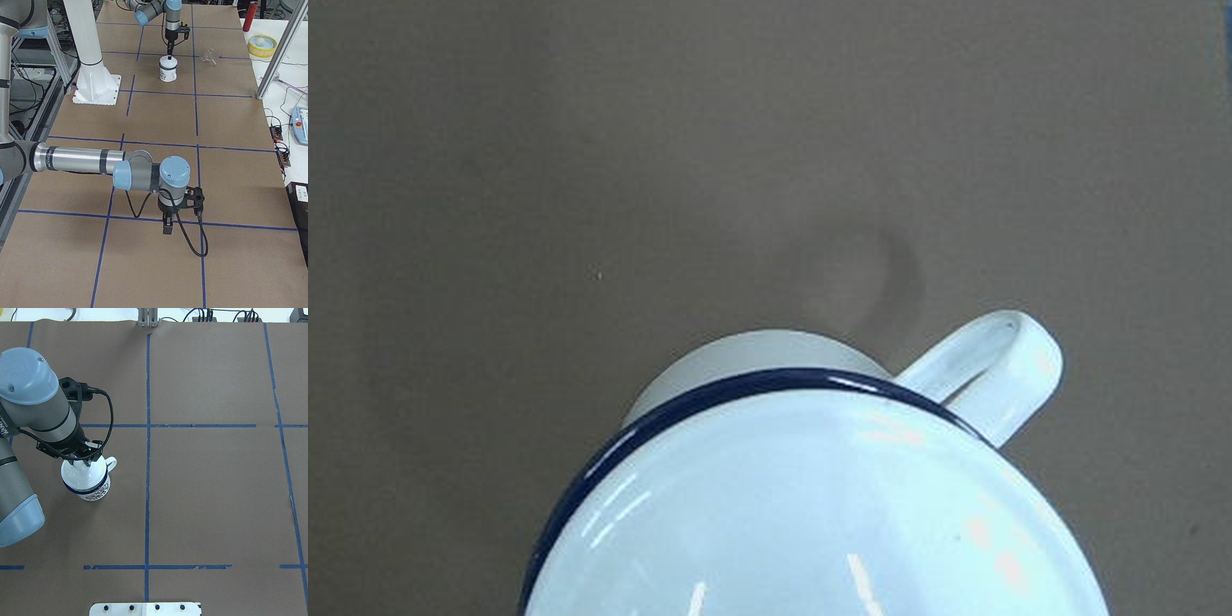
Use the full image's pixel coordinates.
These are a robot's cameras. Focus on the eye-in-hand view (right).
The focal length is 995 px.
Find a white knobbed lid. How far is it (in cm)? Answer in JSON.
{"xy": [820, 548], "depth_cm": 17.0}
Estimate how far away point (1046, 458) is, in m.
0.294
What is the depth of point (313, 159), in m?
0.287
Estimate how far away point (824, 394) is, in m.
0.179
